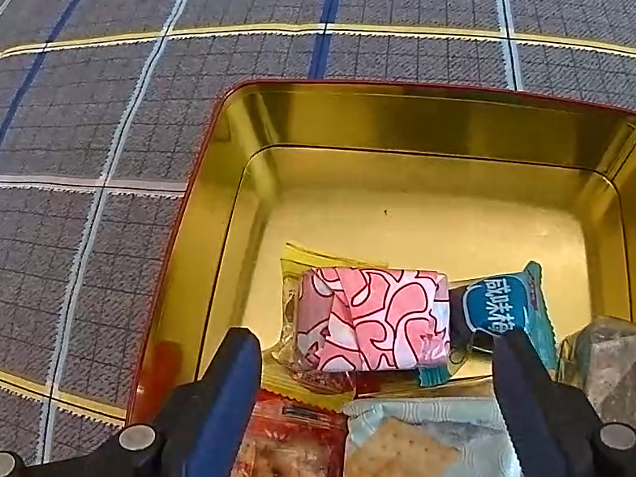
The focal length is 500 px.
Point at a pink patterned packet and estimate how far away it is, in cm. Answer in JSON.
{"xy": [359, 318], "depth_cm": 14.5}
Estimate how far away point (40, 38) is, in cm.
29.2
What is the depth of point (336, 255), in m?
0.21
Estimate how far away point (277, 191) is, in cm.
22.3
